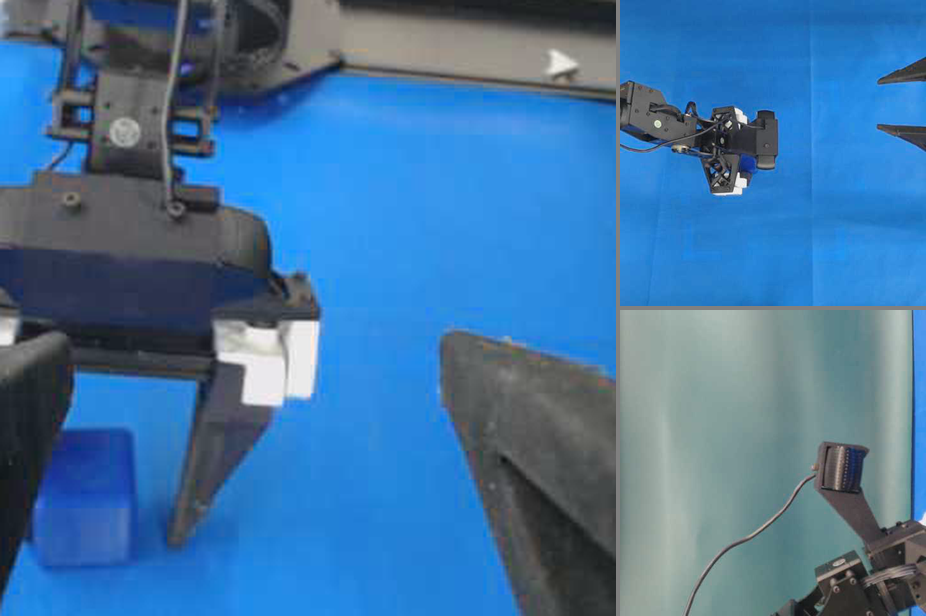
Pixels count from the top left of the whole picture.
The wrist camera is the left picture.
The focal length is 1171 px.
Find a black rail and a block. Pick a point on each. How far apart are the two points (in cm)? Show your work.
Black rail: pixel (480, 3), depth: about 89.0 cm
Block: pixel (83, 496), depth: about 42.7 cm
Offset in the image plane: about 37.2 cm
Depth offset = 89.0 - 42.7 = 46.3 cm
Straight-line distance = sqrt(offset in the image plane^2 + depth offset^2) = sqrt(37.2^2 + 46.3^2) = 59.4 cm
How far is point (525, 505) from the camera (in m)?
0.136
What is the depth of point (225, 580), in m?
0.463
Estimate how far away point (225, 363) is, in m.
0.374
